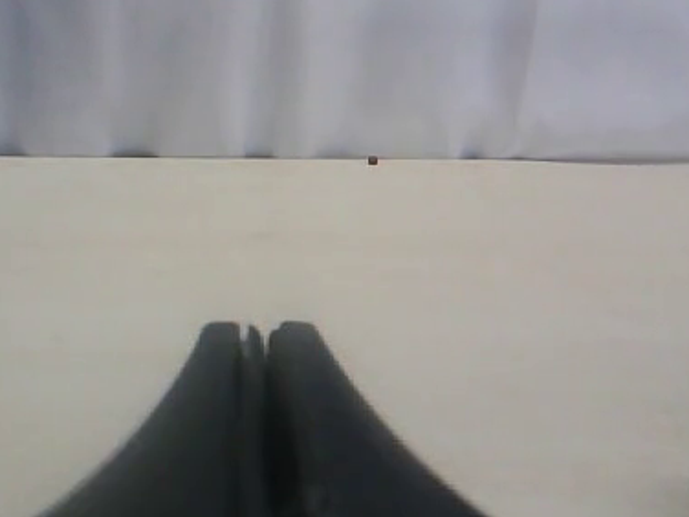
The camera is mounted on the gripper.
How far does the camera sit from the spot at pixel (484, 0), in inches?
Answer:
25.1 inches
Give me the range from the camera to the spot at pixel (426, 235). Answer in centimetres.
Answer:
59.4 centimetres
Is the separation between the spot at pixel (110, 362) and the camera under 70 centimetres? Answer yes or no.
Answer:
Yes
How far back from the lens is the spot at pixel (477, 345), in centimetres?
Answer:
49.2 centimetres
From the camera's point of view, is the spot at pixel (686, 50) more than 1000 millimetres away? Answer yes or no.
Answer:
No
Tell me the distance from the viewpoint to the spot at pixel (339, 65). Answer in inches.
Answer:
25.7 inches
